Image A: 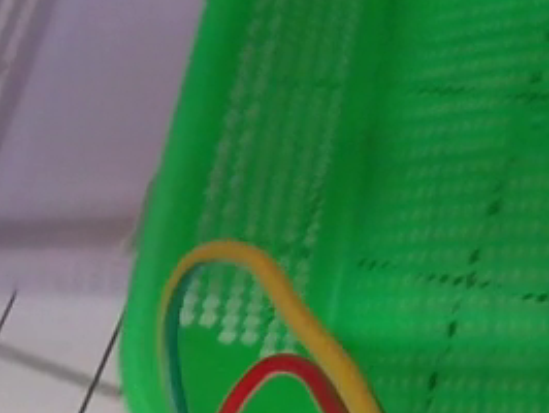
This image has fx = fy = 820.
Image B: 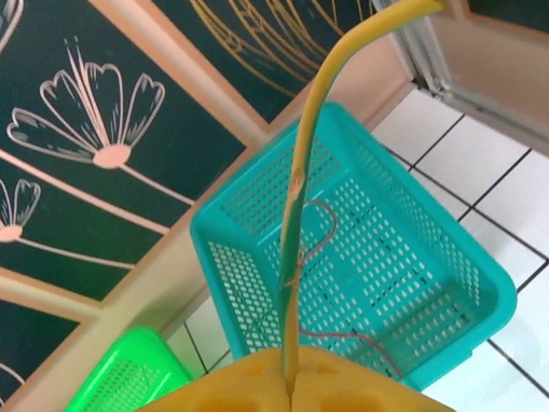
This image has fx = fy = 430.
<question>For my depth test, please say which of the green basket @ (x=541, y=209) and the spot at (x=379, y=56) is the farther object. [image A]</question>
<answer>the spot at (x=379, y=56)</answer>
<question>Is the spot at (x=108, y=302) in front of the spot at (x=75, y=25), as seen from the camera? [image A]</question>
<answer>yep</answer>
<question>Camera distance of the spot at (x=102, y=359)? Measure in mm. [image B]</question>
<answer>about 576 mm</answer>
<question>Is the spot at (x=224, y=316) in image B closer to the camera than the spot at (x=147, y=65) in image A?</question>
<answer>yep</answer>
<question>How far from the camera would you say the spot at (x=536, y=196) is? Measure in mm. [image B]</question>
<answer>about 456 mm</answer>
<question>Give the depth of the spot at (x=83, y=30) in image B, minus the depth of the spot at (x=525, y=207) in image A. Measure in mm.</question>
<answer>58 mm</answer>
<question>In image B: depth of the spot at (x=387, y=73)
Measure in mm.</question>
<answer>about 634 mm</answer>
